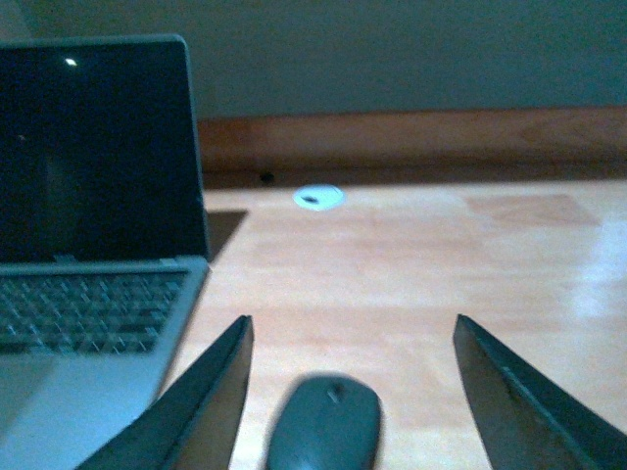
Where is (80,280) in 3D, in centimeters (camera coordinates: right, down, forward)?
(-23.1, 4.1, 38.4)

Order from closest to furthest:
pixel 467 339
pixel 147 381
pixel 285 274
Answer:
pixel 467 339
pixel 147 381
pixel 285 274

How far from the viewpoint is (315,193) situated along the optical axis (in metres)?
0.52

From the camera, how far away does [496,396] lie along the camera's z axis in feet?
0.27

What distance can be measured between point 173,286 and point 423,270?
0.24m

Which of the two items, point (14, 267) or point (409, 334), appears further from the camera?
point (14, 267)

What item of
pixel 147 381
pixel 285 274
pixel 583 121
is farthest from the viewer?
pixel 583 121

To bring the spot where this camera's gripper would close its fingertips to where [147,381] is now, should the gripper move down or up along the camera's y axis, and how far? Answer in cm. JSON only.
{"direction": "down", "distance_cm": 7.9}

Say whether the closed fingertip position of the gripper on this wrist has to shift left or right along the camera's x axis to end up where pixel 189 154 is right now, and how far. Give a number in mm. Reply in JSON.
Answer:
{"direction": "left", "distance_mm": 122}

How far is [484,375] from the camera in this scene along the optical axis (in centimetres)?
8.7

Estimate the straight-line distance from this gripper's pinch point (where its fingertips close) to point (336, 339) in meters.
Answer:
0.22

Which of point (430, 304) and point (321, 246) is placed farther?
point (321, 246)

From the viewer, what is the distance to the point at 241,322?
10.0 cm

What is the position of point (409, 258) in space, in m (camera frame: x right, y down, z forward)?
(0.096, 0.019, 0.390)

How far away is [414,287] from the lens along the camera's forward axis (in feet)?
1.16

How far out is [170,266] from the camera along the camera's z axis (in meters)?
0.39

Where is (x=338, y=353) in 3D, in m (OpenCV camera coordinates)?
(0.019, 0.087, 0.297)

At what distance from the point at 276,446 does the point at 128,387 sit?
125 millimetres

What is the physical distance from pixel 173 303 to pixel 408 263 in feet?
0.73

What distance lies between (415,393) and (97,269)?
0.32 m

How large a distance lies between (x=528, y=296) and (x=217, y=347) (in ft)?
1.06

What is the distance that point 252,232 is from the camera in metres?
0.46

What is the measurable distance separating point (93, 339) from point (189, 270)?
0.339ft

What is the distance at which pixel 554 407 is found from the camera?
6.8cm

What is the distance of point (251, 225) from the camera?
1.543 ft

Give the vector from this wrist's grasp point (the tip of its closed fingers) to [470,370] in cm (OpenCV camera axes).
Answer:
(3.0, 0.9, -0.7)
